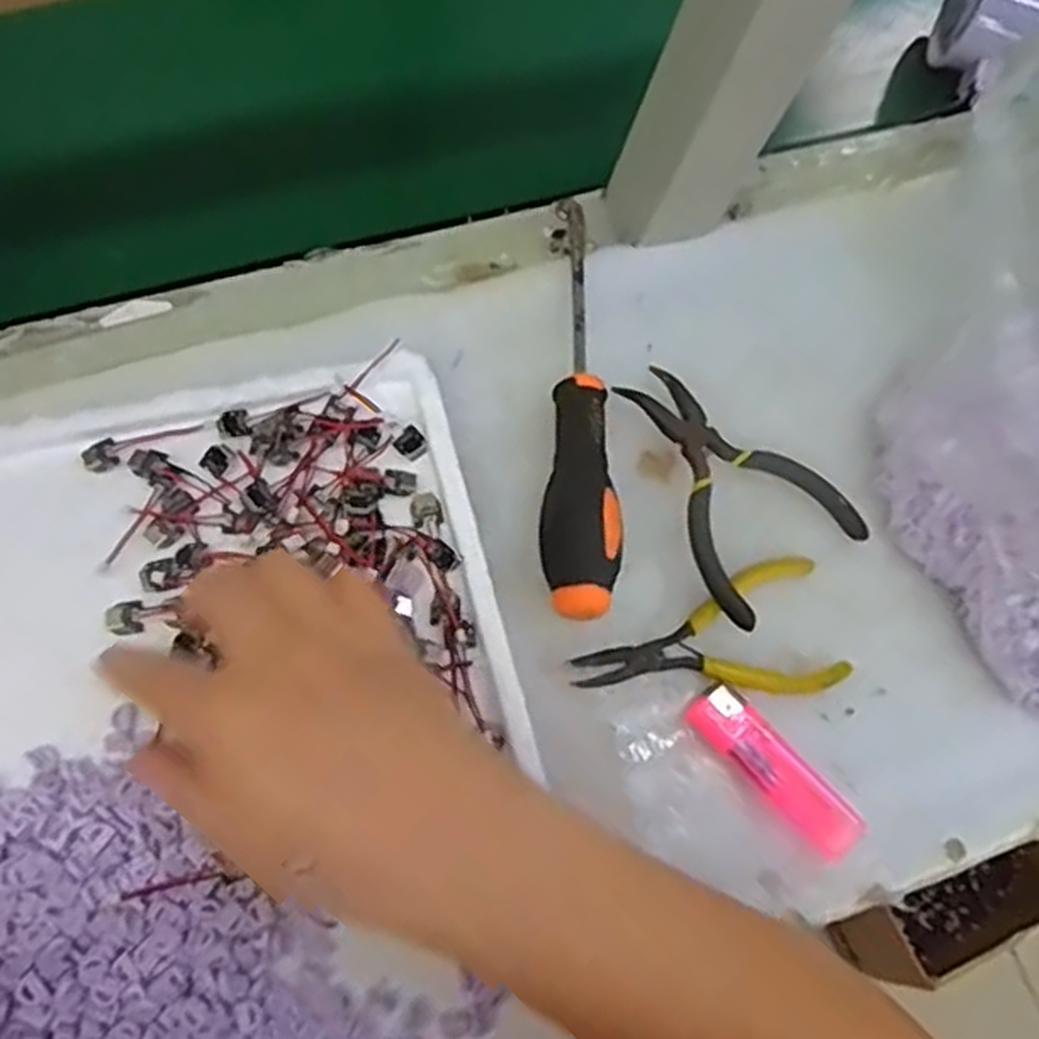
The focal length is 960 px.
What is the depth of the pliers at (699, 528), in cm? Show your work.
Edges: (613, 387), (868, 536)
Physical span across the line of sight ≈ 12.9 cm
Span in the image = sqrt((868 - 613)^2 + (536 - 387)^2) = 295 px
Depth = focal length * physical span / span in the image = 960 * 12.9 / 295 = 42.0 cm
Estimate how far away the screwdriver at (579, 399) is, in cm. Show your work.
Edges: (579, 203), (579, 619)
Physical span across the line of sight ≈ 18.2 cm
Span in the image = 619 - 203 = 416 px
Depth = focal length * physical span / span in the image = 960 * 18.2 / 416 = 42.0 cm
